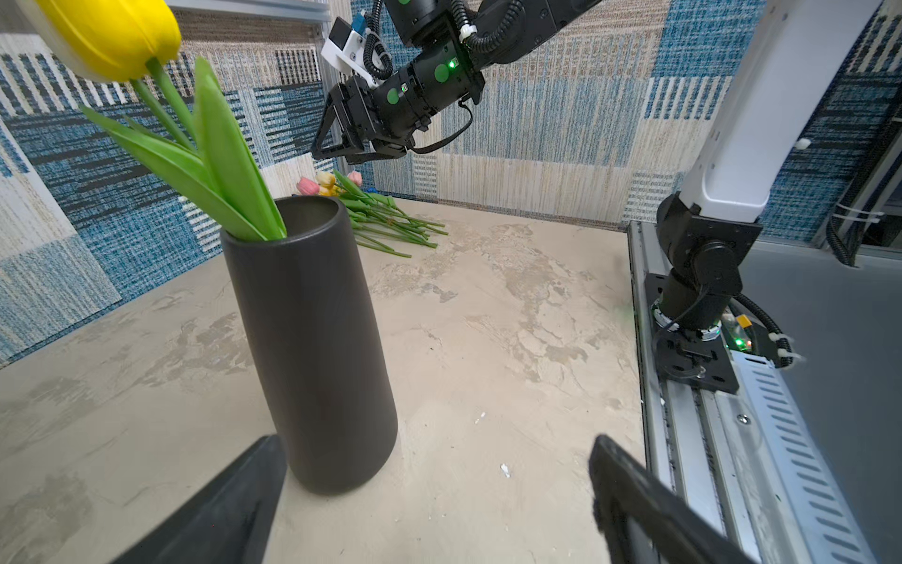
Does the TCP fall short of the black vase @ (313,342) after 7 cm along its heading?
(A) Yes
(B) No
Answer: A
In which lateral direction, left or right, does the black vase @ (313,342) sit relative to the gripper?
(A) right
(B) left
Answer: B
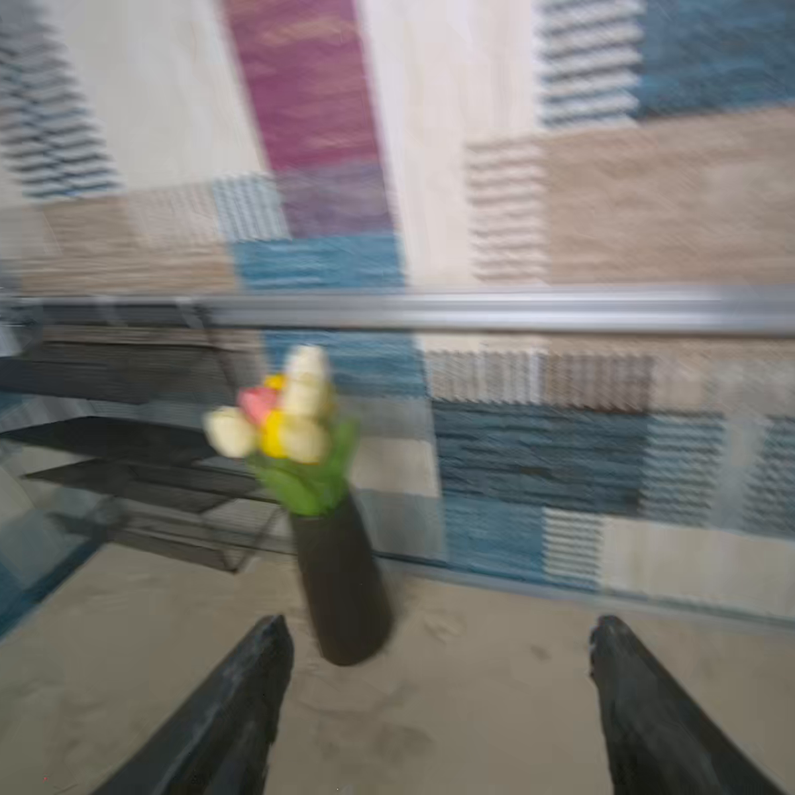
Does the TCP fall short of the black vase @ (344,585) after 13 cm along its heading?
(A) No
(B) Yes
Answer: B
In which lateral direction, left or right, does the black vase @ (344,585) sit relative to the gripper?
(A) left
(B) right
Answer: A
